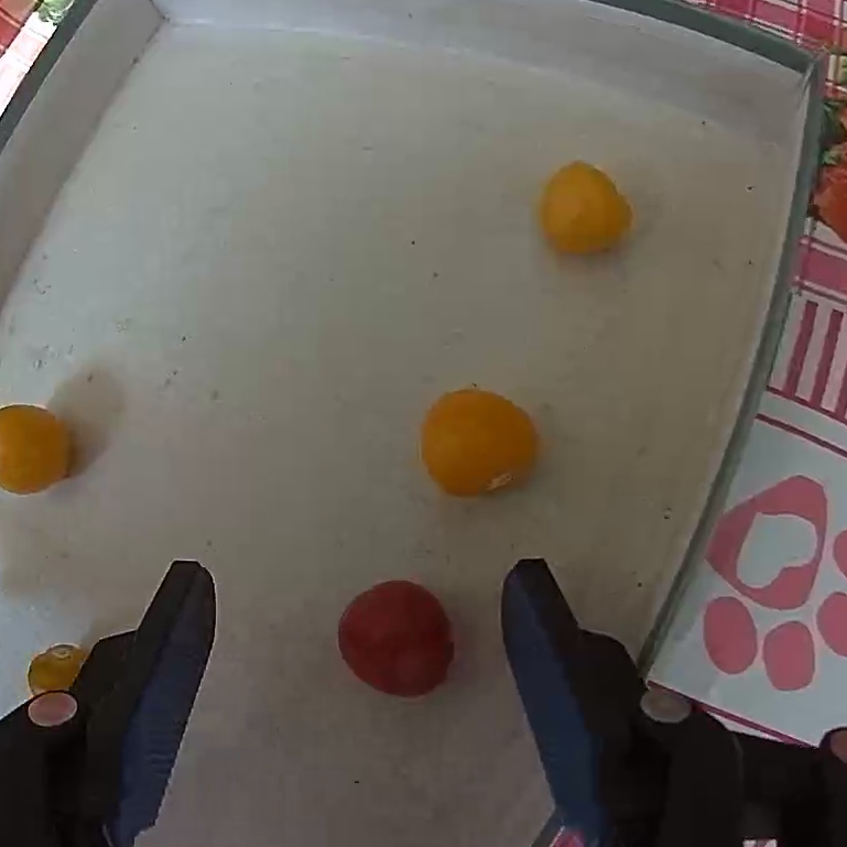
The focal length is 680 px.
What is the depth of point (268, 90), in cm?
18.1
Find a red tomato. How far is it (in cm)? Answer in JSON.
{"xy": [393, 637], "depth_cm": 12.3}
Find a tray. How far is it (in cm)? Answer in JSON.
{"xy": [240, 224], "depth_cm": 17.3}
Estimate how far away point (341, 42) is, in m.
0.177
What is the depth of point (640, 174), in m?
0.142
